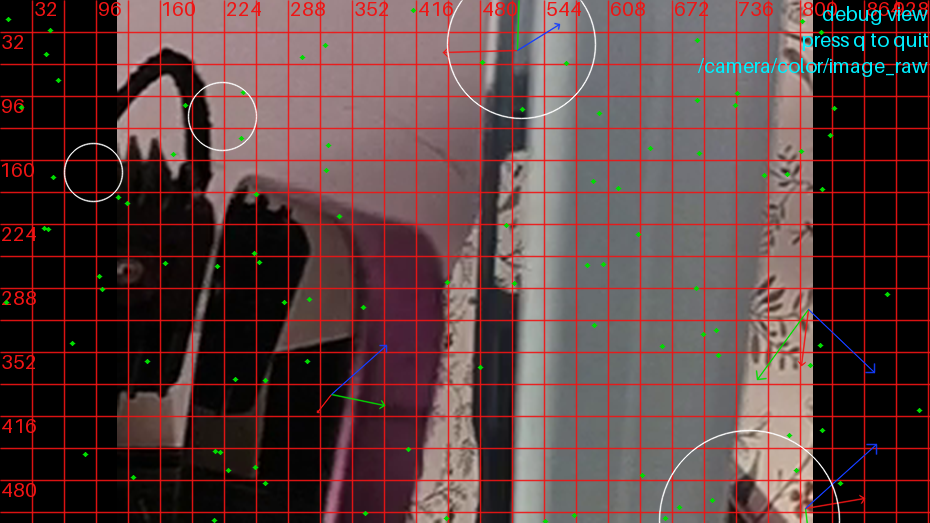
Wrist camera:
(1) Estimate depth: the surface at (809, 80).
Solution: 36.9 centimetres
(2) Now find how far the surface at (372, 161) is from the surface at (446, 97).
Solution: 8.4 centimetres
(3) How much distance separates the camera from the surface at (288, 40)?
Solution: 66.3 centimetres
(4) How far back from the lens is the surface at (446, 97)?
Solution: 71.5 centimetres
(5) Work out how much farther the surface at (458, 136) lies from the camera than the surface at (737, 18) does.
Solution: 69.2 centimetres
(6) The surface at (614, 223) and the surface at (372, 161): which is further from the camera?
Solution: The surface at (372, 161)
